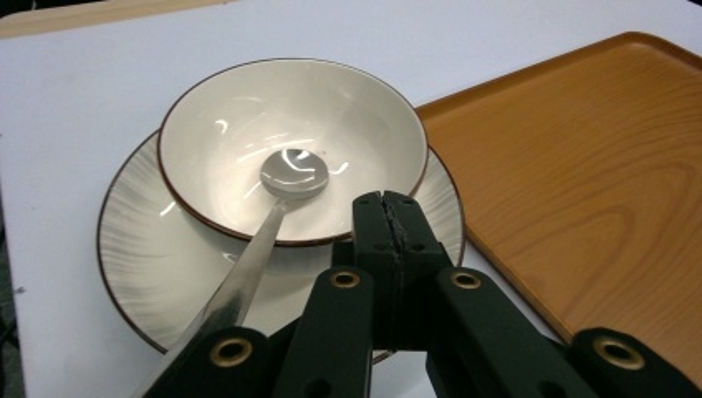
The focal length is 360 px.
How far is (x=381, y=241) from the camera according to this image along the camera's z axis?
8.6 centimetres

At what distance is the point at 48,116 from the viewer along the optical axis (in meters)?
0.257

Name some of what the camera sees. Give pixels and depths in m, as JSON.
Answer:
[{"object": "white saucer", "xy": [143, 267], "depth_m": 0.172}, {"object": "white bowl", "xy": [250, 135], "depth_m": 0.193}]

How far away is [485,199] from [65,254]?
251 millimetres

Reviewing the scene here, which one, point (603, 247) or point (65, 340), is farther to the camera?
point (603, 247)

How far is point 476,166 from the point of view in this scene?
258 mm

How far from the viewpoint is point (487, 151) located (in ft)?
0.883

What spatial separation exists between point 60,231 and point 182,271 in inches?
3.34

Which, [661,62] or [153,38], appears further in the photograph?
[661,62]

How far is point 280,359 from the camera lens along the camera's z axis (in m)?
0.061

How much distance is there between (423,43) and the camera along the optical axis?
367 mm

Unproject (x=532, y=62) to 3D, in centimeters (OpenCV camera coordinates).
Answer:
(18.5, -14.0, 36.6)

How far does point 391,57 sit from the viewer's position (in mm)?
346

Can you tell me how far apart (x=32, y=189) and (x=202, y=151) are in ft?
0.442

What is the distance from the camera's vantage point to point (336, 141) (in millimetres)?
208

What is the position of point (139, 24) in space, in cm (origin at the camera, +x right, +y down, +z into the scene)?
(-20.3, -16.8, 34.3)

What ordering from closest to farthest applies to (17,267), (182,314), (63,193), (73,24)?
1. (182,314)
2. (17,267)
3. (63,193)
4. (73,24)

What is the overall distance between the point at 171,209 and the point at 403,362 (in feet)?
0.480
